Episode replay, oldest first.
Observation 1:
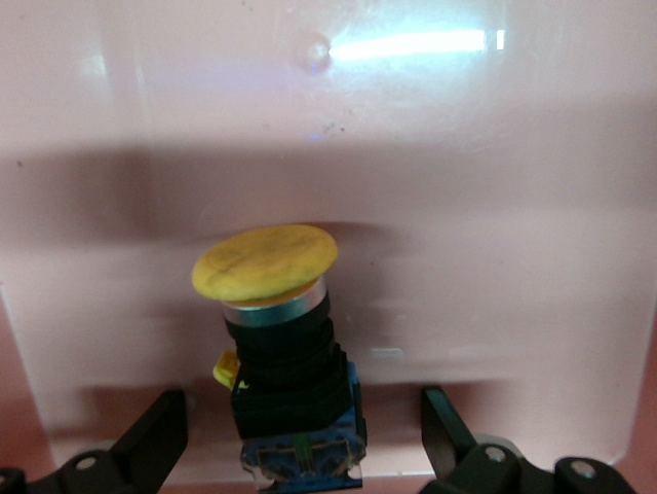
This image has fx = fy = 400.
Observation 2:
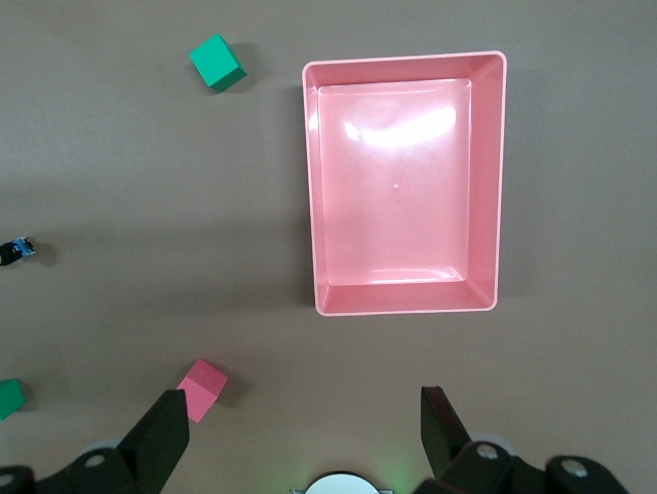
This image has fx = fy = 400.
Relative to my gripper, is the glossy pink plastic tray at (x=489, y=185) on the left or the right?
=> right
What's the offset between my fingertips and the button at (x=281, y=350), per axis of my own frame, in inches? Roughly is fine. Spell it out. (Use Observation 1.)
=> left by zero inches; up by two inches; back by two inches
